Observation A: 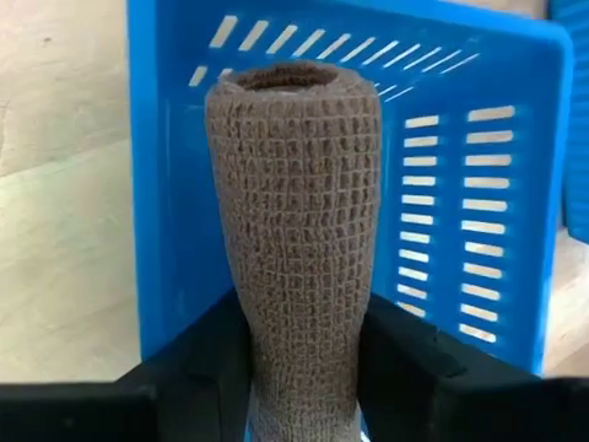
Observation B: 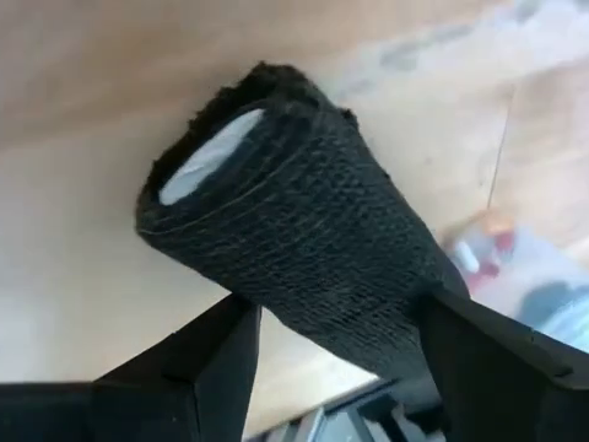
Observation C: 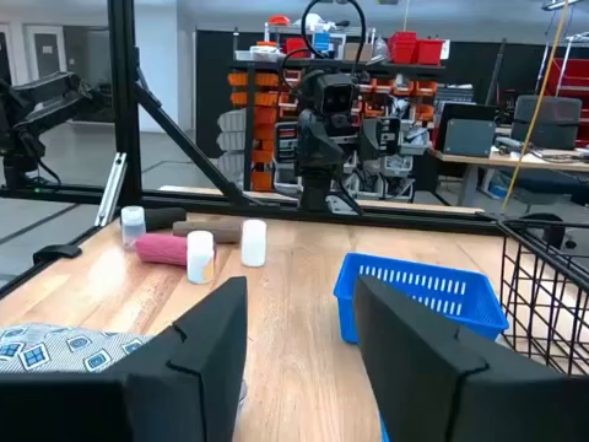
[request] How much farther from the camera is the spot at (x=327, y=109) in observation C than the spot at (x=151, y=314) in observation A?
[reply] 50.4 cm
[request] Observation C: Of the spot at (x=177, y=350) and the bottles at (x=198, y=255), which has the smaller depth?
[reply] the spot at (x=177, y=350)
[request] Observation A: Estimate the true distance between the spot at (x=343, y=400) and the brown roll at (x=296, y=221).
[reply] approx. 4.2 cm
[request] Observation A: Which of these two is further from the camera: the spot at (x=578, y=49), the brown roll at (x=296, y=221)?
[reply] the spot at (x=578, y=49)
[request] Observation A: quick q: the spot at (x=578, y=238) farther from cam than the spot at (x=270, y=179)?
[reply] yep
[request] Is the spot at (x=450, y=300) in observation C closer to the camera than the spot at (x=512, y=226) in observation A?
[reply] nope
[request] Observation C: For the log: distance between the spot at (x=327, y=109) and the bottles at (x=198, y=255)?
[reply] approx. 27.9 cm
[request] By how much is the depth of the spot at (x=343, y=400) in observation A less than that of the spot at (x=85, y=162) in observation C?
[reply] 332.2 cm
